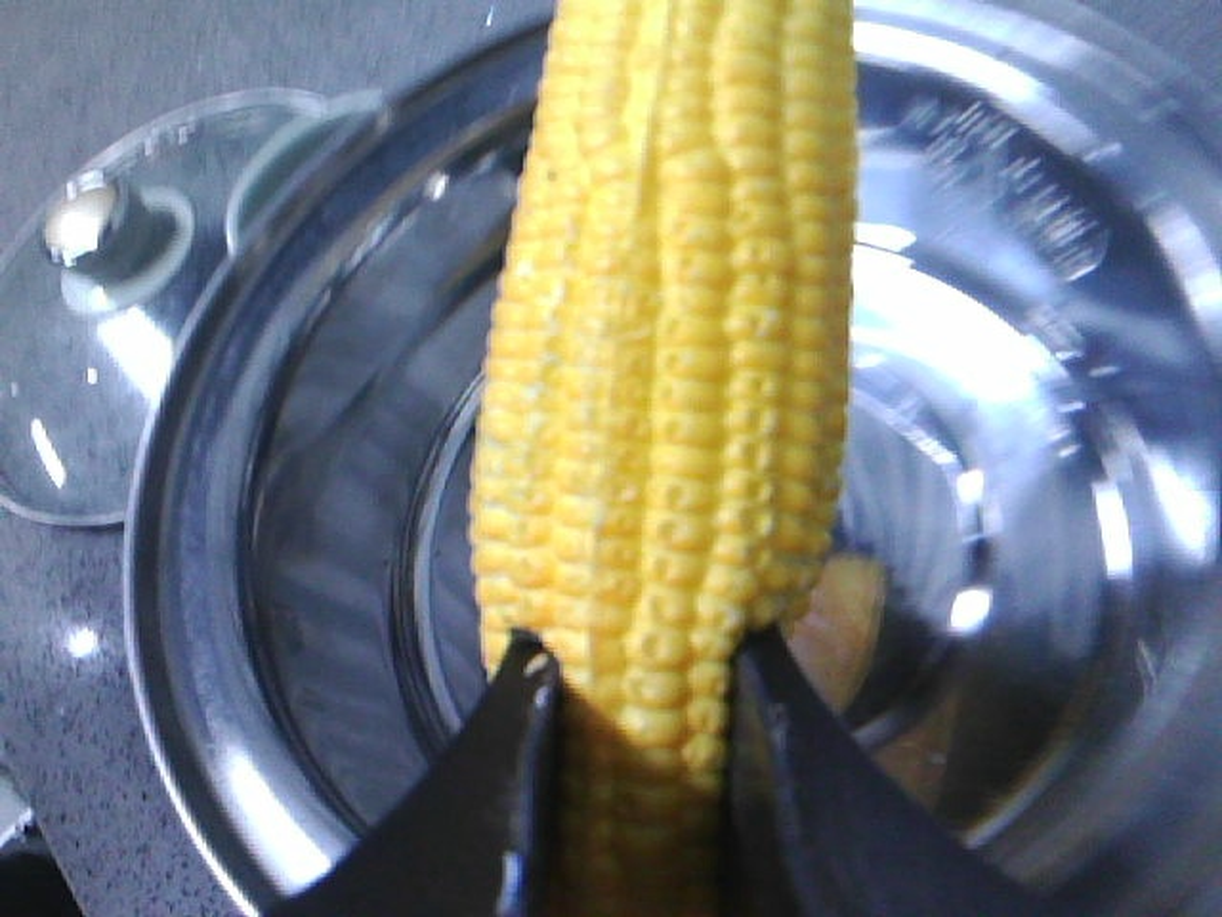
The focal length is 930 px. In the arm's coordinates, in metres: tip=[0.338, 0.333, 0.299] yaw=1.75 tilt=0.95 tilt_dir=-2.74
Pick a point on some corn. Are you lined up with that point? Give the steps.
Corn: pixel (655, 482)
Where the gripper would land if lowered vertically: (624, 692)
Offset right in the image ≈ 0.013 m
Offset up in the image ≈ 0.013 m
Image right, in the arm's axes = (cos(yaw), sin(yaw)) = (cos(1.75), sin(1.75)) = (-0.178, 0.984)
Image up, in the arm's axes = (-sin(yaw), cos(yaw)) = (-0.984, -0.178)
Move = offset right × image right + offset up × image up = 0.013 × (-0.178, 0.984) + 0.013 × (-0.984, -0.178) = (-0.015, 0.010) m
Goal = tip + move = (0.338, 0.333) + (-0.015, 0.010) = (0.323, 0.343) m
Length of the move = √((-0.015)² + 0.010²) = 0.018 m
Lined up (within 0.02 m)? 0.018 < 0.02, so yes
